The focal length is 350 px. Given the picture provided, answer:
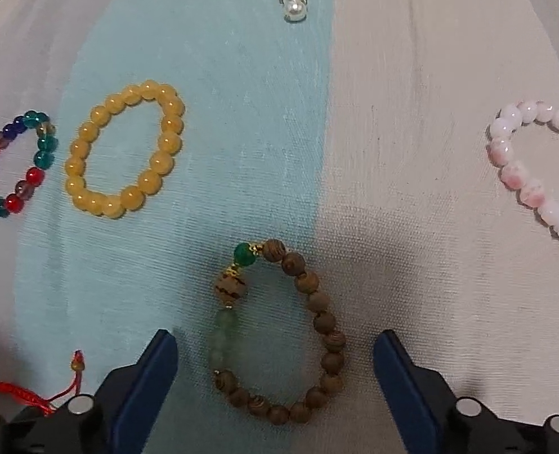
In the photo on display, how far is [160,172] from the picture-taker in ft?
0.457

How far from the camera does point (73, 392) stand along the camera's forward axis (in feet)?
0.411

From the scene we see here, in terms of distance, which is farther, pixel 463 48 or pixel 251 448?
pixel 463 48

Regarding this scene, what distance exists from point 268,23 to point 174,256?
12.6cm

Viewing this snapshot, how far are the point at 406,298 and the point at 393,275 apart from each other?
1.0 centimetres

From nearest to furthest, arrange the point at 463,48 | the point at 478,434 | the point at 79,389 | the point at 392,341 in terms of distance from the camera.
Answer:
1. the point at 478,434
2. the point at 392,341
3. the point at 79,389
4. the point at 463,48

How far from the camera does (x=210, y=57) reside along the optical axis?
156mm

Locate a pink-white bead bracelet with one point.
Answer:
[551,170]

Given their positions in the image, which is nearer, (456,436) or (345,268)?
(456,436)

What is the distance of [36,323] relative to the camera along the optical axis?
5.21 inches

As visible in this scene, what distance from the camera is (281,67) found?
151 mm

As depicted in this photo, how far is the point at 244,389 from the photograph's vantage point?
0.392ft

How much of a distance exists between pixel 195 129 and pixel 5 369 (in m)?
0.158

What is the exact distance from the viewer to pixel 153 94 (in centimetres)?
15.1

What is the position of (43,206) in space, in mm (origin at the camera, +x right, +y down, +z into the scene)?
(-117, -12, 144)

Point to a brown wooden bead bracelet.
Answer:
[315,333]

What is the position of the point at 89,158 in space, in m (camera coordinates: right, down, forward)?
(-0.091, -0.034, 0.148)

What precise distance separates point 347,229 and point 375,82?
0.234ft

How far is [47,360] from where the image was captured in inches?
5.06
